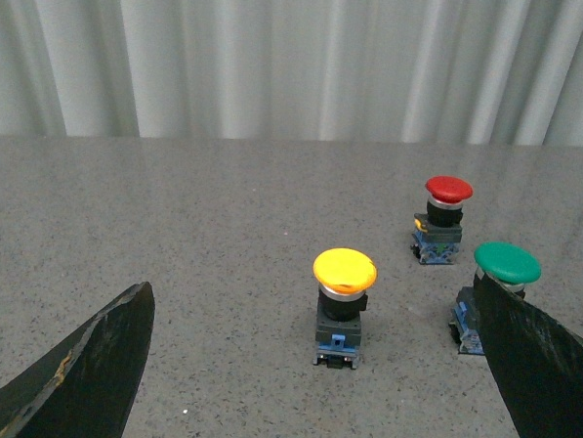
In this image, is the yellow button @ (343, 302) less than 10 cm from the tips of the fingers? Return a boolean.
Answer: False
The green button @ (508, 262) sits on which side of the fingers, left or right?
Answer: Right
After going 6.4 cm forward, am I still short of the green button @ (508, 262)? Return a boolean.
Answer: True
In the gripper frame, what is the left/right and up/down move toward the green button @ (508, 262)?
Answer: Right 14.1 cm; down 8.6 cm
